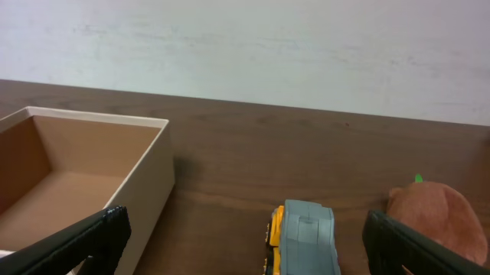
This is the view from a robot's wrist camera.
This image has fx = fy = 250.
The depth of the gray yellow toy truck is 211 mm.
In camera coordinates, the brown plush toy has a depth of 227 mm.
